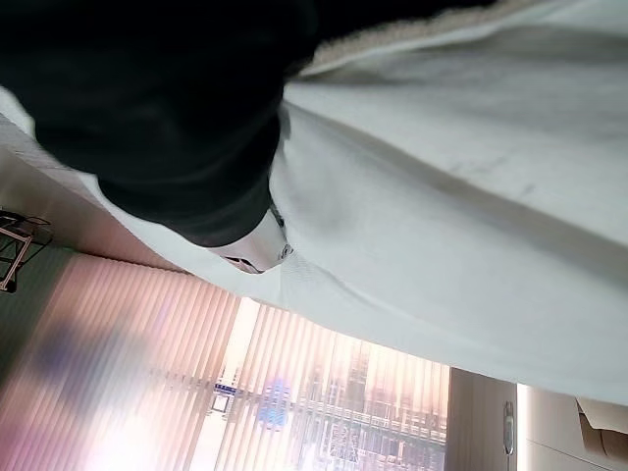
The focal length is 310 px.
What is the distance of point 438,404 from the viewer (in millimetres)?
1582

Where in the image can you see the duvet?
(462, 195)

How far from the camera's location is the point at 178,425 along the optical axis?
1.682 metres
